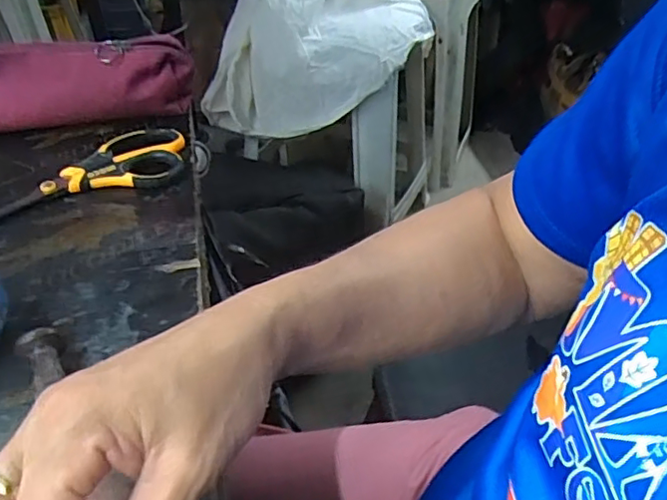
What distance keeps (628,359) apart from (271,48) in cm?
100.8

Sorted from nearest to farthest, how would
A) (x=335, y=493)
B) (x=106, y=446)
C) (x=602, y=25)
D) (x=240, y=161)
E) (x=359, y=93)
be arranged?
(x=106, y=446), (x=335, y=493), (x=359, y=93), (x=240, y=161), (x=602, y=25)

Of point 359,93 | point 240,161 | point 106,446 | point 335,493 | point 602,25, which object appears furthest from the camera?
point 602,25

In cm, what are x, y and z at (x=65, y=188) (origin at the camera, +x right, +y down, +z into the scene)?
(-22.5, -5.3, 50.5)

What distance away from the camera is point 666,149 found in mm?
210

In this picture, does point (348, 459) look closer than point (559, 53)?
Yes

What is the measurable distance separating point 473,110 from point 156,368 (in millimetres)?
1581

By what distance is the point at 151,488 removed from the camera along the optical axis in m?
0.21

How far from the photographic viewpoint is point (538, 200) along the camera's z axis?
306mm

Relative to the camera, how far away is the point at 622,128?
0.801ft

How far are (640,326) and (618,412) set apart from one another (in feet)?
0.10

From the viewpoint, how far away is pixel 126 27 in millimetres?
2432

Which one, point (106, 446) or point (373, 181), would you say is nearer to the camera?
point (106, 446)

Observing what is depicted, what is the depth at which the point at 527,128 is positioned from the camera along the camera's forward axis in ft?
5.96

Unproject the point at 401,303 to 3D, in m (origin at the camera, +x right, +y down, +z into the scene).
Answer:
(0.035, 0.028, 0.304)

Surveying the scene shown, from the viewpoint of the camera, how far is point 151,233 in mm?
472

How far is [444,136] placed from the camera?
158.6 cm

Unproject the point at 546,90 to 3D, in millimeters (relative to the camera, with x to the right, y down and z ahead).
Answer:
(662, -495, 1764)

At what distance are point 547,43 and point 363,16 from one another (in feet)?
2.72

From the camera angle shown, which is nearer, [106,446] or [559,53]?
[106,446]

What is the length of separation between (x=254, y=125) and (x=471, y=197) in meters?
0.84

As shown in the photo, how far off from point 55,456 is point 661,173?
236 millimetres

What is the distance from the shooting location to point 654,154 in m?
0.22
